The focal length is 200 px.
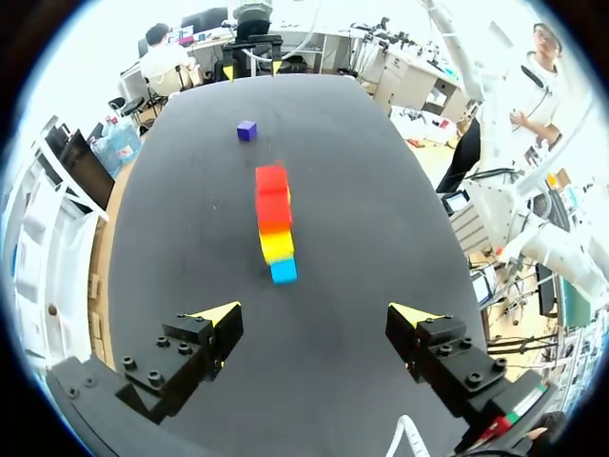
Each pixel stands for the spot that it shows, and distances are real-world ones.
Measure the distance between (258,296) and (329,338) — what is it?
111 mm

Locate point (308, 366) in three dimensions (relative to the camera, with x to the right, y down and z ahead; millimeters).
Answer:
(-6, 173, 220)

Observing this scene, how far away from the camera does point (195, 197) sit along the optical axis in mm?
302

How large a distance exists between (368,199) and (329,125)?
8.71 inches

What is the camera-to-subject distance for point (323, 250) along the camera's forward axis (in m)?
0.292

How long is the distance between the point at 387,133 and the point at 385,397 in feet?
1.830

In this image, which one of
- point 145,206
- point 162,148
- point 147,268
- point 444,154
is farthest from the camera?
point 444,154

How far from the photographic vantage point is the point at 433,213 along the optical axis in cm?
35.4

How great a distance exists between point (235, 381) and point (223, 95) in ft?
2.252

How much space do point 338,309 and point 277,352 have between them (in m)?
0.101

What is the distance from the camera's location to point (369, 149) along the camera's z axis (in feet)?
1.326

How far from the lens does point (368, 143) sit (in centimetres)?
41.5

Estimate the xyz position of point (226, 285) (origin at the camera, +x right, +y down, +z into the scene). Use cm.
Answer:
(-11.9, 7.2, 25.2)

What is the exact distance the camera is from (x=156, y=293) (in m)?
0.225

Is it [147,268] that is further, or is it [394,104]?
[394,104]

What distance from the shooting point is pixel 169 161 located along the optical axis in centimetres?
33.0

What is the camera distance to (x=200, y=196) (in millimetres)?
304

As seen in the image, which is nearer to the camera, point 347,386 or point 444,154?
point 347,386

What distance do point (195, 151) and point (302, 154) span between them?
0.230m

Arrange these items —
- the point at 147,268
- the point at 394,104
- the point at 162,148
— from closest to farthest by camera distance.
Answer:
1. the point at 147,268
2. the point at 162,148
3. the point at 394,104

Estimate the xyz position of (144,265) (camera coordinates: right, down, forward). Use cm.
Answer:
(-27.7, 5.2, 23.8)

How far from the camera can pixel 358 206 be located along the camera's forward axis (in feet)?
1.097

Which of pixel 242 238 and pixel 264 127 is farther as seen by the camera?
pixel 264 127
